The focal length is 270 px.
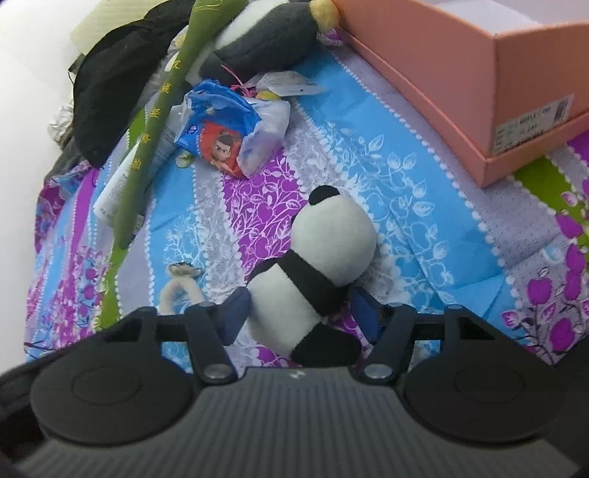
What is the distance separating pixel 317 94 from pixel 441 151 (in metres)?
0.174

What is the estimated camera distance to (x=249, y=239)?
0.789 feet

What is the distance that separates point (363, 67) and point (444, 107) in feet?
0.531

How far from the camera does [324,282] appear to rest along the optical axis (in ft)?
0.426

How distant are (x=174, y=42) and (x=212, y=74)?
0.973 ft

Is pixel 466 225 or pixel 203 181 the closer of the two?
pixel 466 225

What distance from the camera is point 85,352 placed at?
0.050 metres

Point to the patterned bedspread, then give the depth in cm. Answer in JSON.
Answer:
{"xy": [423, 206], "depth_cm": 17.9}

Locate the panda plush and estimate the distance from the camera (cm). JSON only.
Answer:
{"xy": [317, 265], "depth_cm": 13.2}

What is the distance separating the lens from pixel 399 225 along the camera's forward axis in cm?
18.3

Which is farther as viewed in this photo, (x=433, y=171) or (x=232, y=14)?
(x=232, y=14)

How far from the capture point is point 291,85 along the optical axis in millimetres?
288

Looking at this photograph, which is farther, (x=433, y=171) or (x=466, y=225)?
(x=433, y=171)

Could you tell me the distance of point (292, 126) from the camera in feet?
0.935

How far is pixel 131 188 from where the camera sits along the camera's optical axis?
0.321 metres

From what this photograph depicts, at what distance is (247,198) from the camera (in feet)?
0.842

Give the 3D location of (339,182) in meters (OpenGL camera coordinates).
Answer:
(0.033, 0.036, -0.221)

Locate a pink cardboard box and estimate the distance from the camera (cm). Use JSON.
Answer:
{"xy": [479, 81], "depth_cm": 10.6}

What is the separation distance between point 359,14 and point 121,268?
40.3cm

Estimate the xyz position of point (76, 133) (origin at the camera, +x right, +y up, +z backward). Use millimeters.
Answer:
(-572, 240, -494)
